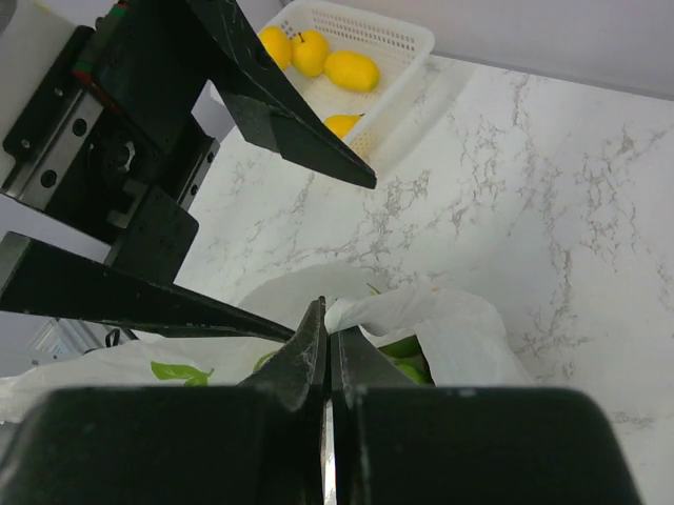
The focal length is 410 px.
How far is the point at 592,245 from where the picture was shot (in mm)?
501

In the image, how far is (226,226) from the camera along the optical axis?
73.6 cm

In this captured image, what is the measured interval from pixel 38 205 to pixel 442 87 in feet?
2.230

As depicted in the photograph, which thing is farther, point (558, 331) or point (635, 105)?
point (635, 105)

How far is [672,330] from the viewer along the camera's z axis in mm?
435

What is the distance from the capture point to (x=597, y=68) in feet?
1.929

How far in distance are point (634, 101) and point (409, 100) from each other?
1.037 feet

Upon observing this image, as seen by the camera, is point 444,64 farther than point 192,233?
Yes

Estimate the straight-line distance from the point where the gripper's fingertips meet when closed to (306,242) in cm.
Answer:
51.2

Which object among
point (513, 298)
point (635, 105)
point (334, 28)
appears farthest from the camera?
point (334, 28)

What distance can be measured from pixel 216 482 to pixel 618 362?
20.79 inches

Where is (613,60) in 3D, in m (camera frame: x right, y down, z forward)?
(0.387, -0.269, 0.566)

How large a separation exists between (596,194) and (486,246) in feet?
0.503

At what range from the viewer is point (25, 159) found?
13.0cm

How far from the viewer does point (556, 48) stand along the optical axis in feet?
1.973

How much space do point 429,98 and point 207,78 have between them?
58.6cm

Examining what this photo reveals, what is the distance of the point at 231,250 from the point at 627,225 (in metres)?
0.575

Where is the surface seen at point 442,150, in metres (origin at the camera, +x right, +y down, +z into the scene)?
(0.168, -0.160, 0.639)

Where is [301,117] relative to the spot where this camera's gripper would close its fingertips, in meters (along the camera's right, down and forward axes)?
(-0.013, -0.082, 0.037)

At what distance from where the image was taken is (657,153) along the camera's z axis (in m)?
0.521

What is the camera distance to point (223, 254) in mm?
710

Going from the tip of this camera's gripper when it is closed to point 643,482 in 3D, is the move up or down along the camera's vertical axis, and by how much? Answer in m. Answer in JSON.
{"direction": "down", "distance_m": 0.200}

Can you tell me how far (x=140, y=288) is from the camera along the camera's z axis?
0.148m

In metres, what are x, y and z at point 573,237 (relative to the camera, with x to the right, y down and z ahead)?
(0.300, -0.021, 0.513)

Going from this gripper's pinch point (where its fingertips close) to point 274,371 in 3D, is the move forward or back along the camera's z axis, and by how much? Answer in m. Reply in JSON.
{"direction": "back", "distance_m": 0.064}

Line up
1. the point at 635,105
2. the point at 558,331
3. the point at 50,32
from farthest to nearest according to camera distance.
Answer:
the point at 635,105, the point at 558,331, the point at 50,32

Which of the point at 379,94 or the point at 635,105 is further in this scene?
the point at 379,94
